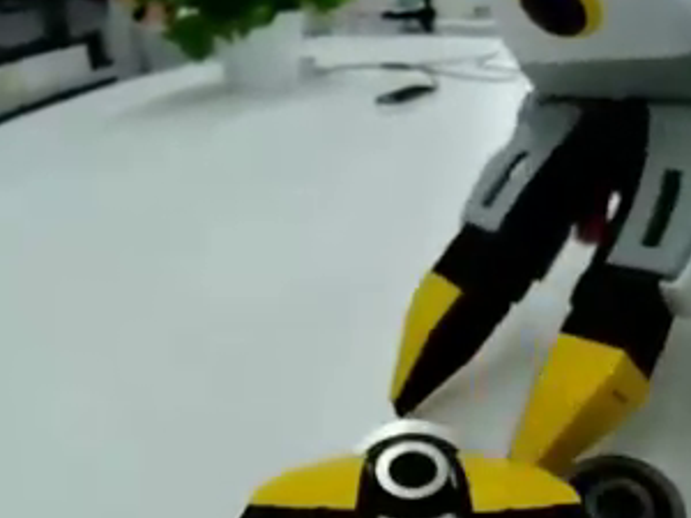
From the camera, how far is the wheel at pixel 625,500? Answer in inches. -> 4.1 in
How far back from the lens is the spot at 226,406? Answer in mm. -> 177 mm
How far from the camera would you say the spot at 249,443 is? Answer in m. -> 0.161 m
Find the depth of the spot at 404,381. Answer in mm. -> 159 mm
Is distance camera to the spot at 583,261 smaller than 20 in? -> Yes
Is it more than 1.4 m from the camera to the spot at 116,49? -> Yes
